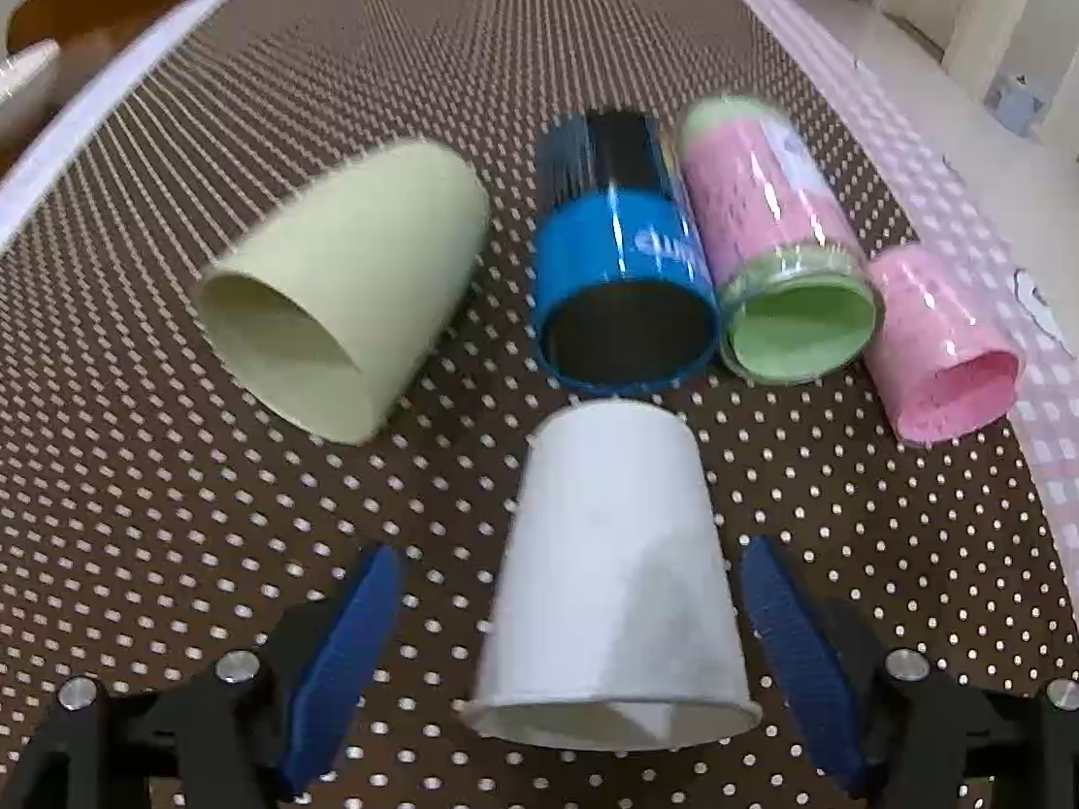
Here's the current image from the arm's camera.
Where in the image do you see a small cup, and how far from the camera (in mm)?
x=941, y=344, 193 millimetres

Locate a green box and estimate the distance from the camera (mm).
green box not found

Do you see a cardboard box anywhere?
no

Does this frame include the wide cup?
yes

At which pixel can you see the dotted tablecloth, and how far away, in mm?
x=126, y=519, 181 millimetres

